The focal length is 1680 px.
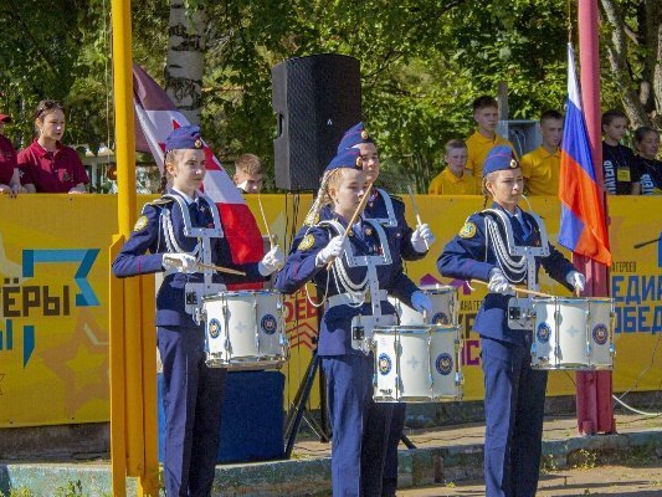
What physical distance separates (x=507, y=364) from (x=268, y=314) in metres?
1.51

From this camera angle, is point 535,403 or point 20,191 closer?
point 535,403

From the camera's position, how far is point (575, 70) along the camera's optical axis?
1207cm

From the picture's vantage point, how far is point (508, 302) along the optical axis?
9.48 metres

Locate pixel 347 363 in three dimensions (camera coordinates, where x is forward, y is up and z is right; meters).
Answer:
(8.58, -0.59, 0.08)

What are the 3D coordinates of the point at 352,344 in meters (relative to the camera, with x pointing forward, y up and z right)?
(8.57, -0.49, 0.11)

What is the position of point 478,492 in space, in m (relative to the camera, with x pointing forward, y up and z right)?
(10.84, -1.58, 0.96)

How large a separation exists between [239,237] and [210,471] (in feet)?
4.25

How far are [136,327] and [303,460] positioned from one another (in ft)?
5.76

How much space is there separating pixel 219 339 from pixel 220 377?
1.93 ft

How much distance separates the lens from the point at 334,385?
8.66 metres

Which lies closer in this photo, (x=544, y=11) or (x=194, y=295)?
(x=194, y=295)

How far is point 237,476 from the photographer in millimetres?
10278

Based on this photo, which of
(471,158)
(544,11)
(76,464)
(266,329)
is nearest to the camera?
(266,329)

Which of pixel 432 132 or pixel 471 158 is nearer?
pixel 471 158

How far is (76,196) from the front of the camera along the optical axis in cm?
1169

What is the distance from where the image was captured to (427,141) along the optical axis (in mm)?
26530

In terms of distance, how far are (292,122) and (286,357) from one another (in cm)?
322

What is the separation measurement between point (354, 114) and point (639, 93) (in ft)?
54.2

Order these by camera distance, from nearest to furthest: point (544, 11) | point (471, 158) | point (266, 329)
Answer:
point (266, 329), point (471, 158), point (544, 11)

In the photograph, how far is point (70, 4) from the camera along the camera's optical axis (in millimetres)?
18778

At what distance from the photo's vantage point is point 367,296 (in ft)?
28.6

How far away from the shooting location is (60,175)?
1248cm
